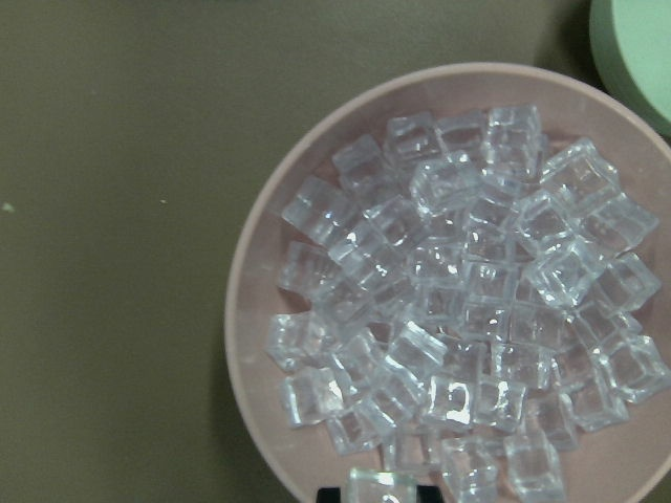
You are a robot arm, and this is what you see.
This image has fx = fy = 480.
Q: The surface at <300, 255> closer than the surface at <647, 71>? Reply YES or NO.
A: YES
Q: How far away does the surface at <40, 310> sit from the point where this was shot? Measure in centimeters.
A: about 27.5 cm
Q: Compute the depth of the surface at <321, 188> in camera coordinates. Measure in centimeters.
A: about 21.5 cm
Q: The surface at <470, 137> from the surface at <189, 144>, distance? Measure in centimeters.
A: about 15.3 cm
